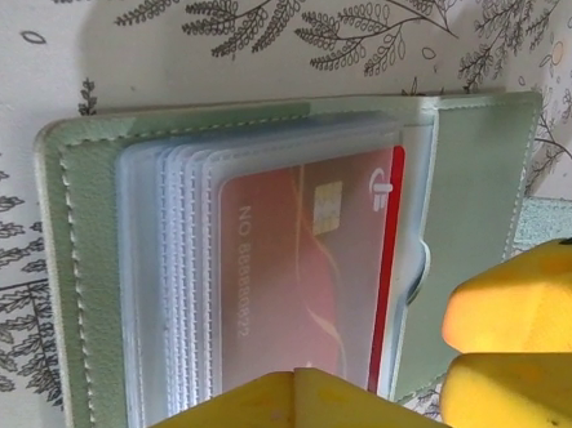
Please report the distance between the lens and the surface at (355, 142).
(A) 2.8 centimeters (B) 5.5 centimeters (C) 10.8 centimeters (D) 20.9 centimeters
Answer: C
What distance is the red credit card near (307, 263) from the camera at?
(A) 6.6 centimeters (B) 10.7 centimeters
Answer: B
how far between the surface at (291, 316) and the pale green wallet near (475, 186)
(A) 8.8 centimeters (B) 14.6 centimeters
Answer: A
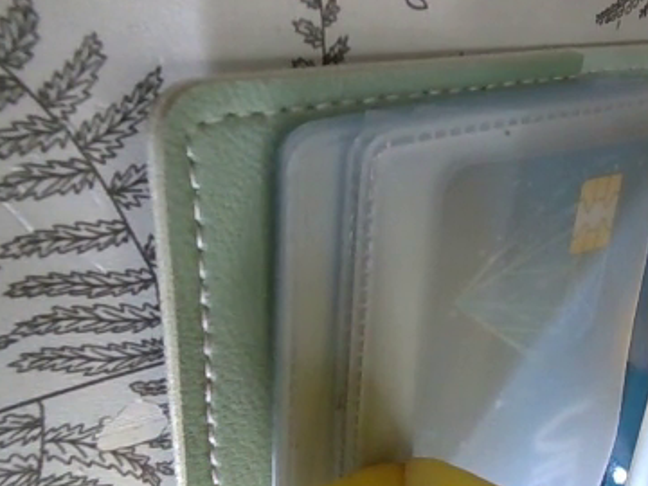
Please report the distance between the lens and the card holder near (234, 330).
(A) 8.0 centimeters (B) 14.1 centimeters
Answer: A
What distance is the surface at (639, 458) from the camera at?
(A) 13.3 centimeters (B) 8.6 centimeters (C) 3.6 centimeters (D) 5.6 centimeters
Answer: A
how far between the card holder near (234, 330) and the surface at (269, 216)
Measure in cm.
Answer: 1.4 centimeters
